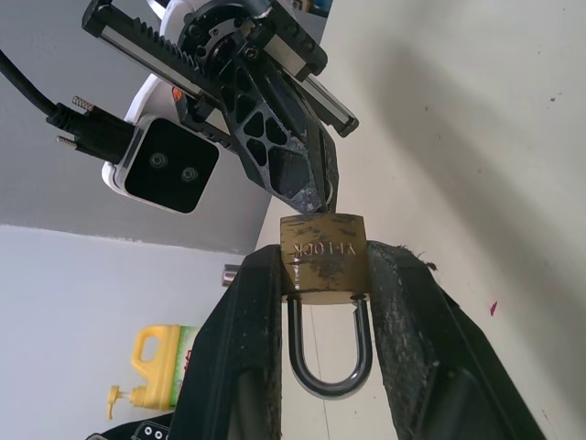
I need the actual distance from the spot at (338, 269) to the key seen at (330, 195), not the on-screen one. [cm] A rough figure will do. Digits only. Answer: 3
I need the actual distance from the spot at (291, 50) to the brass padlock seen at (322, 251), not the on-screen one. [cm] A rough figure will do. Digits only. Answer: 8
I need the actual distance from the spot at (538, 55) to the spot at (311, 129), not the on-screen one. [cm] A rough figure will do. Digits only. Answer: 13
